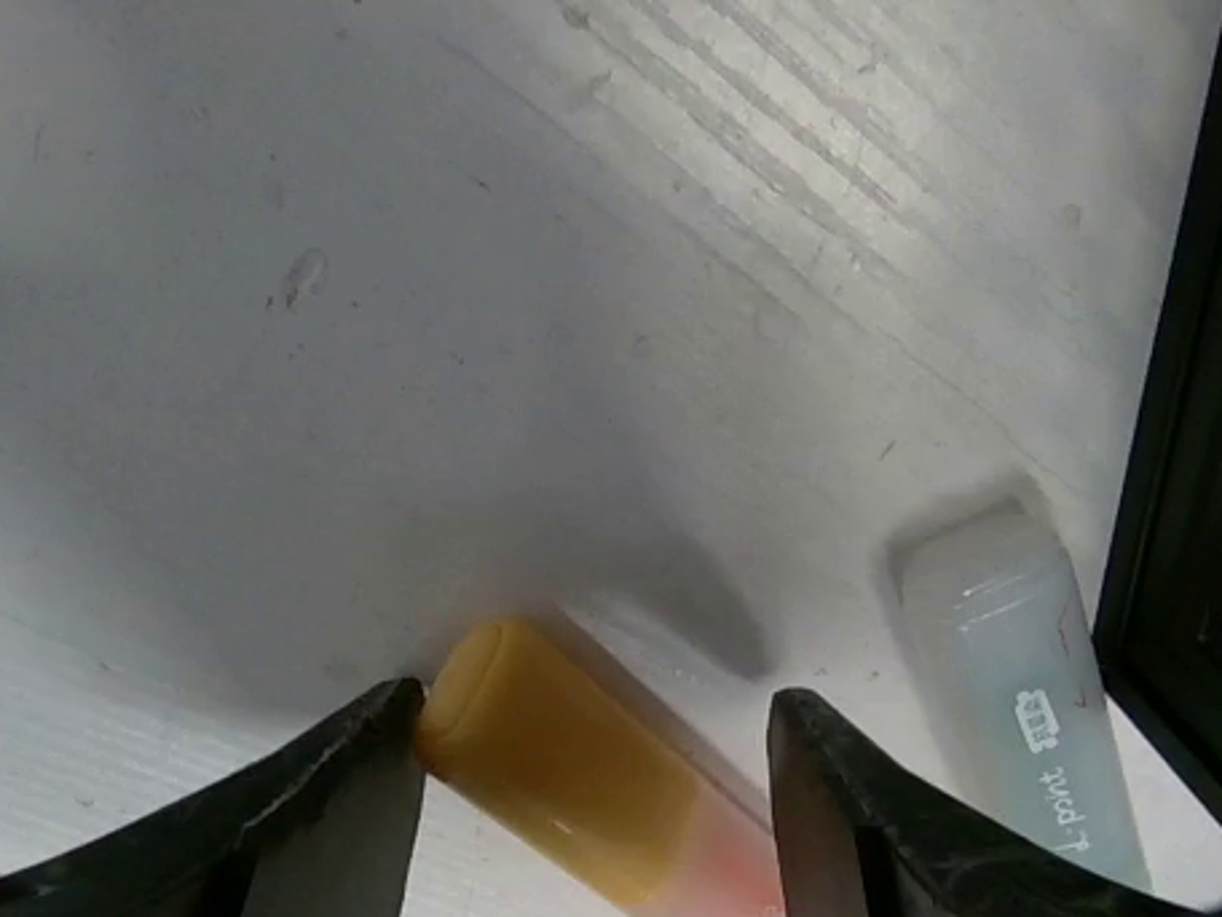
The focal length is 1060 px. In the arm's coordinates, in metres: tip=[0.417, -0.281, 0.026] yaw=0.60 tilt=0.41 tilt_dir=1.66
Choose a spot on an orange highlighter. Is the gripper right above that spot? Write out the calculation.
Orange highlighter: at (601, 795)
Where the gripper would land: (593, 707)
Offset right in the picture: about 0.000 m
Offset up in the picture: about -0.006 m
Picture right, in the arm's axes = (cos(yaw), sin(yaw)) = (cos(0.60), sin(0.60)) = (0.825, 0.565)
Picture up, in the arm's axes = (-sin(yaw), cos(yaw)) = (-0.565, 0.825)
Move = offset right * picture right + offset up * picture up = 0.000 * (0.825, 0.565) + (-0.006) * (-0.565, 0.825) = (0.003, -0.005) m
Target = tip + move = (0.417, -0.281) + (0.003, -0.005) = (0.420, -0.286) m
Distance to move = sqrt(0.003^2 + (-0.005)^2) = 0.006 m
Lined up (within 0.02 m)? 0.006 < 0.02, so yes
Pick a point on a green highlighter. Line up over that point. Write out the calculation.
Green highlighter: at (1033, 714)
Where the gripper would land: (593, 707)
Offset right in the picture: about 0.063 m
Offset up in the picture: about -0.002 m
Picture right, in the arm's axes = (cos(yaw), sin(yaw)) = (cos(0.60), sin(0.60)) = (0.825, 0.565)
Picture up, in the arm's axes = (-sin(yaw), cos(yaw)) = (-0.565, 0.825)
Move = offset right * picture right + offset up * picture up = 0.063 * (0.825, 0.565) + (-0.002) * (-0.565, 0.825) = (0.053, 0.034) m
Target = tip + move = (0.417, -0.281) + (0.053, 0.034) = (0.470, -0.247) m
Distance to move = sqrt(0.053^2 + 0.034^2) = 0.063 m
Lined up before the move (within 0.02 m)? 0.063 >= 0.02, so no
